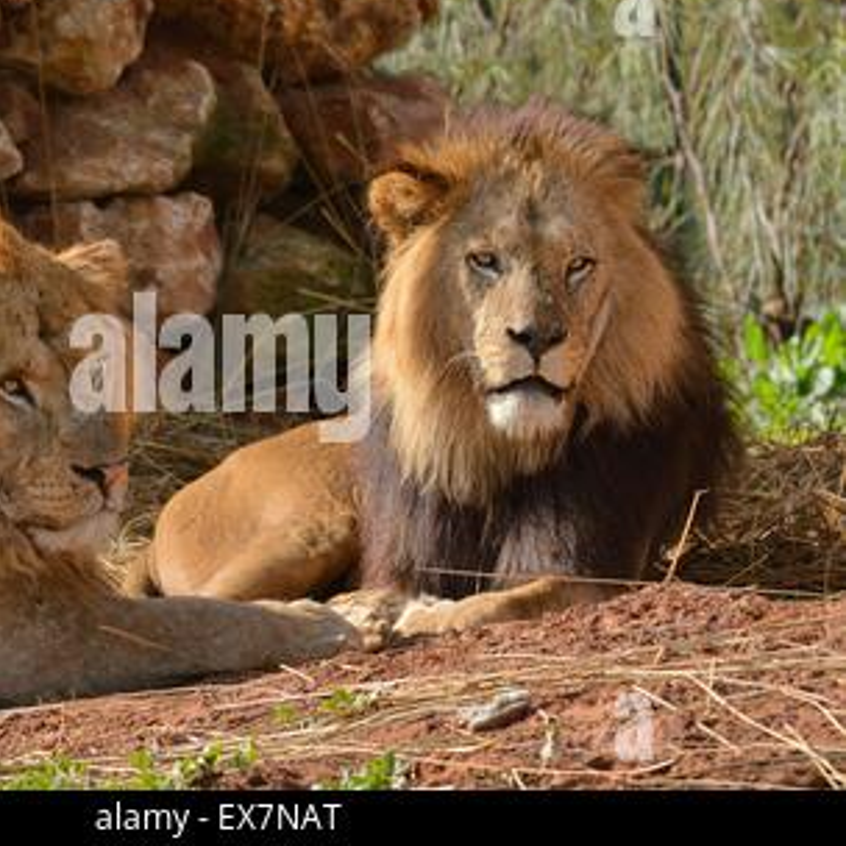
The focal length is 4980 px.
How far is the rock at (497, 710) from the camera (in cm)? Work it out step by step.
Edge pixels: (460, 726), (531, 696)
Real size ≈ 15.4 cm
Size in pixels = √((531 − 460)² + (726 − 696)²) = 77 px
Depth = focal length × real size / size in pixels = 4980 × 15.4 / 77 = 996.0 cm
